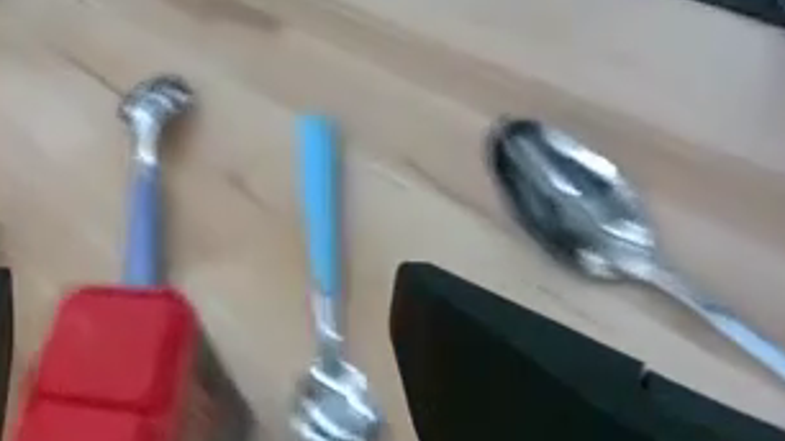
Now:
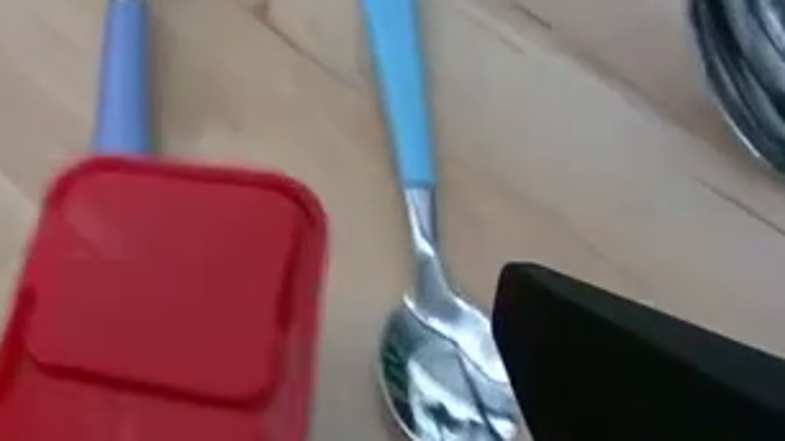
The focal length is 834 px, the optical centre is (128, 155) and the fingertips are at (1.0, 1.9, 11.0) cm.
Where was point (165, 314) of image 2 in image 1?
[109, 365]
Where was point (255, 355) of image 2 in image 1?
[149, 384]
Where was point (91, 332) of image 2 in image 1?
[73, 376]
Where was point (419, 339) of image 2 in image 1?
[319, 394]
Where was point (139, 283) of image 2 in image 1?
[99, 351]
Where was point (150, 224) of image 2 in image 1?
[105, 320]
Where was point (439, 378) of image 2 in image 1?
[330, 417]
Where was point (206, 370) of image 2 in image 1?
[126, 393]
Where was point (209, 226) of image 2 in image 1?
[133, 320]
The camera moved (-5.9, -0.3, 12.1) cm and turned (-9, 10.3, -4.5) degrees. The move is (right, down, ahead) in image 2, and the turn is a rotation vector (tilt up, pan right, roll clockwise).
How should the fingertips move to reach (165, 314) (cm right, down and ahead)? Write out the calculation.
In image 1: (109, 365)
Lens distortion: small
Corrected for the turn = (109, 365) rotated by (9, -10.3, 4.5) degrees = (-52, 225)
Parallax in x = -52 - 165 = -217 px
Pixels from centre = -52 - 128 = -180 px
Depth = (focal length * move right - pixels from centre * move ahead) / parallax = (834 * (-5.9) - (-180) * 12.1) / (-217) = (-4920.6 - (-2178)) / (-217) = -2742.6 / (-217) = 12.6 cm
Right of the camera = (x - centre x) * depth / focal length = (165 - 128) * 12.6 / 834 = 0.6 cm
Down from the camera = (y - centre y) * depth / focal length = (314 - 155) * 12.6 / 834 = 2.4 cm
Offset = (right, down, depth) - fingertips = (0.6, 2.4, 12.6) - (1.0, 1.9, 11.0) = (-0.4, 0.5, 1.6) cm
Between the fingers? maybe
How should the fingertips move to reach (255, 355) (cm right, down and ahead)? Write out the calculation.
In image 1: (149, 384)
Lens distortion: small
Corrected for the turn = (149, 384) rotated by (9, -10.3, 4.5) degrees = (-13, 245)
Parallax in x = -13 - 255 = -268 px
Pixels from centre = -13 - 128 = -141 px
Depth = (focal length * move right - pixels from centre * move ahead) / parallax = (834 * (-5.9) - (-141) * 12.1) / (-268) = (-4920.6 - (-1706.1)) / (-268) = -3214.5 / (-268) = 12.0 cm
Right of the camera = (x - centre x) * depth / focal length = (255 - 128) * 12.0 / 834 = 1.8 cm
Down from the camera = (y - centre y) * depth / focal length = (355 - 155) * 12.0 / 834 = 2.9 cm
Offset = (right, down, depth) - fingertips = (1.8, 2.9, 12.0) - (1.0, 1.9, 11.0) = (0.8, 1.0, 1.0) cm
Between the fingers? maybe
